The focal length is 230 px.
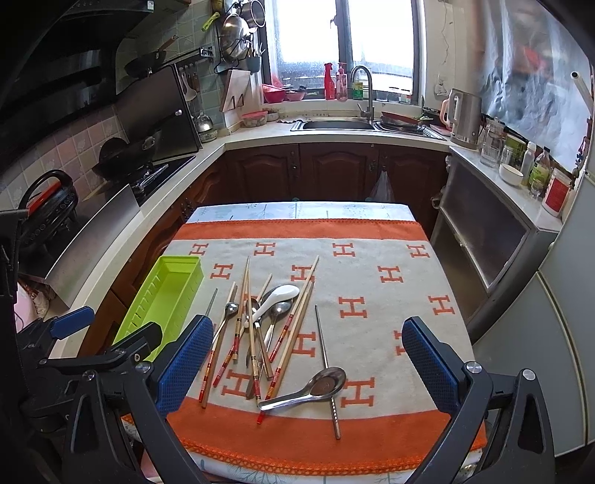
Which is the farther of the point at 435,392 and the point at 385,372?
the point at 385,372

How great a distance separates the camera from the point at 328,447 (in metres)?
0.221

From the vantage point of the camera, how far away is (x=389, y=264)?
1.507ft

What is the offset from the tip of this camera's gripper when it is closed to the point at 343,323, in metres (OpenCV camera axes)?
(0.059, 0.077, 0.238)

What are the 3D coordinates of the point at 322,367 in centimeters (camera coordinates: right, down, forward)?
(2.2, 16.8, 31.3)

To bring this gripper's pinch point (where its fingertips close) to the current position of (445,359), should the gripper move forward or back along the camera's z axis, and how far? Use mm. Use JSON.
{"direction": "back", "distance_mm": 55}

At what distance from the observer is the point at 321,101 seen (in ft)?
4.084

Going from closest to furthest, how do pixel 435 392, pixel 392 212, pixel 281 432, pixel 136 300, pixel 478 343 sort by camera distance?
pixel 435 392
pixel 281 432
pixel 136 300
pixel 392 212
pixel 478 343

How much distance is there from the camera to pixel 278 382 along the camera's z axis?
29.3 cm

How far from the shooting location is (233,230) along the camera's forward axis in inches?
22.63

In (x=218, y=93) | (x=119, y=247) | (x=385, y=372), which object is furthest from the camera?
(x=218, y=93)

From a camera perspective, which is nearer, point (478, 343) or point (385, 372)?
point (385, 372)

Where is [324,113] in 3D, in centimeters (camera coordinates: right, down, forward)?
(11.0, -93.4, 129.3)

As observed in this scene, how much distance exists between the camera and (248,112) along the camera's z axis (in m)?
1.194

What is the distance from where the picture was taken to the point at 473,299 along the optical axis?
762 millimetres

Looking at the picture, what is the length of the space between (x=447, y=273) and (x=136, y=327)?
1.239 metres

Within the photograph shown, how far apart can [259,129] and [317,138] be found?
1.243 feet

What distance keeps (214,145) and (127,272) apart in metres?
0.746

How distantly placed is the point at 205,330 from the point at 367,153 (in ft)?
3.401

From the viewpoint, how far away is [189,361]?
0.085 meters

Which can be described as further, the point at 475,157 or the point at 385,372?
the point at 475,157

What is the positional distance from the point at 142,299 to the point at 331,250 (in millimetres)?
425

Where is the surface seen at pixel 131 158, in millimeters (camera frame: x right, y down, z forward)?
(-616, -341, 564)

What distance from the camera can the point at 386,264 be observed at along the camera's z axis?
460mm

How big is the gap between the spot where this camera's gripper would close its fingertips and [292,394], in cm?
21.1

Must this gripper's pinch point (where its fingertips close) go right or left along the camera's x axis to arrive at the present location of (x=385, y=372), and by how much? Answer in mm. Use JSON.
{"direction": "right", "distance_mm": 115}

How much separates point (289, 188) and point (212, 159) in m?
0.406
